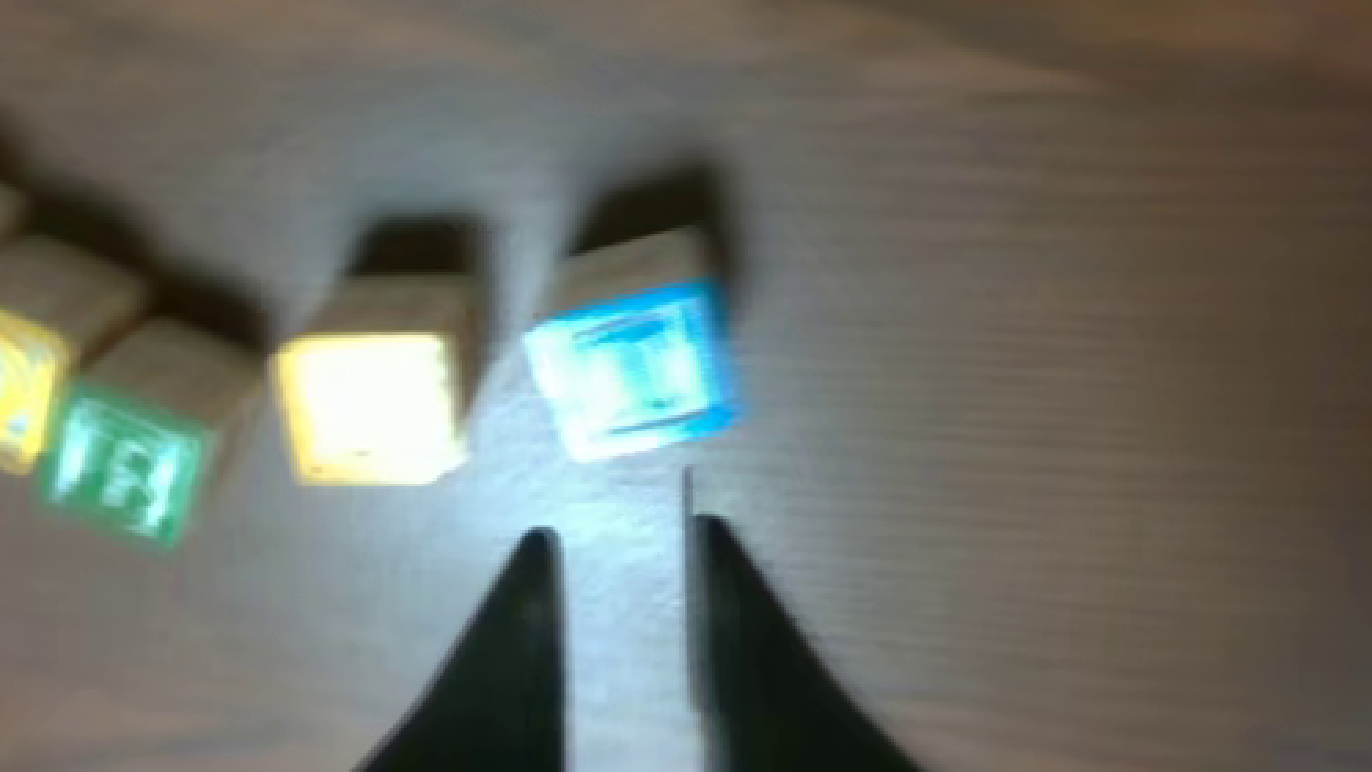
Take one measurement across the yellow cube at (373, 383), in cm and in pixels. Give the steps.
Actual size ≈ 4.1 cm
Opposite edges: (373, 278), (373, 482)
Size in pixels = 482 - 278 = 204 px
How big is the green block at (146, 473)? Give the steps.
Actual size ≈ 2.9 cm
Opposite edges: (56, 438), (197, 494)
Size in pixels = sqrt((197 - 56)^2 + (494 - 438)^2) = 152 px
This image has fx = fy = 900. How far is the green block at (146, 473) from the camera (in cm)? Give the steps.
Depth = focal length * actual size / size in pixels = 900 * 2.9 / 152 = 17.2 cm
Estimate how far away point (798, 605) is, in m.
0.21
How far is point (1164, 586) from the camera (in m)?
0.20
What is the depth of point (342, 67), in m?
0.17
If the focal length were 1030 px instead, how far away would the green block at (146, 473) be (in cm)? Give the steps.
Depth = focal length * actual size / size in pixels = 1030 * 2.9 / 152 = 19.7 cm
